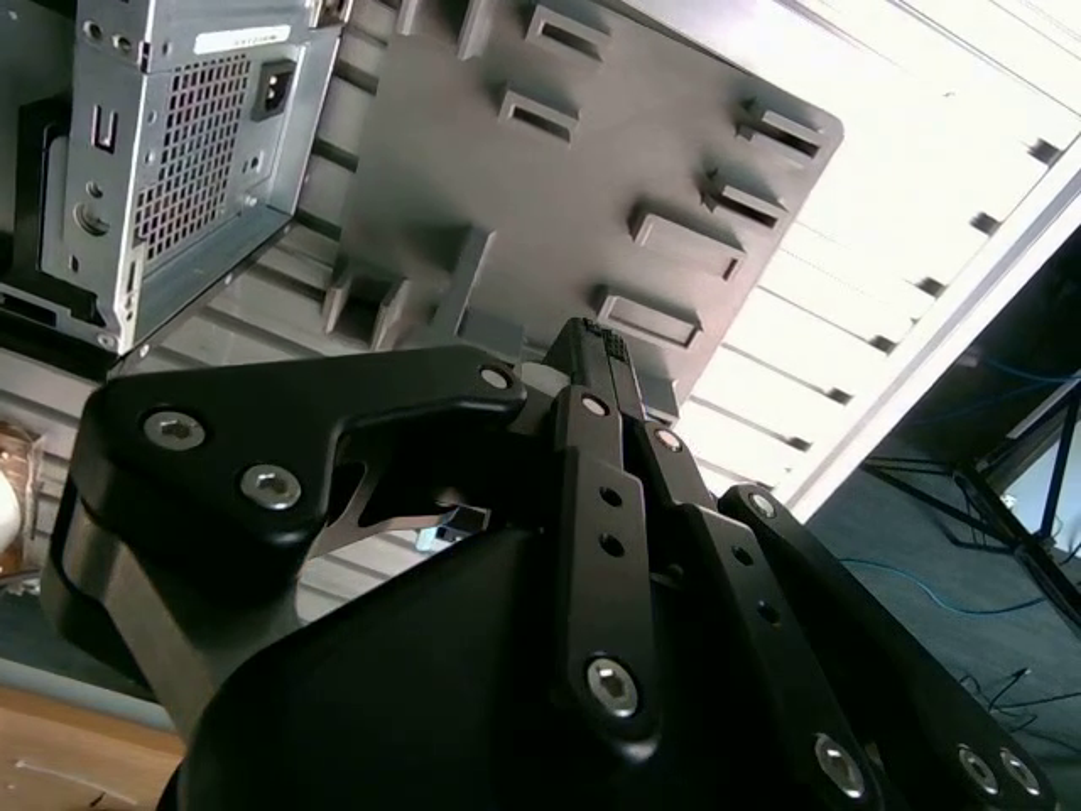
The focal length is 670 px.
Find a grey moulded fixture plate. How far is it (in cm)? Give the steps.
Pixel: (629, 168)
Edges: (359, 146), (785, 228)
Size in pixels = √((785 − 359)² + (228 − 146)²) = 434 px
True size ≈ 21.4 cm
Distance from the camera = focal length × true size ÷ size in pixels = 670 × 21.4 ÷ 434 = 33.0 cm
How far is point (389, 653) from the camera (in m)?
0.065
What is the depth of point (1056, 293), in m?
1.160
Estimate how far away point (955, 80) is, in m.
0.310
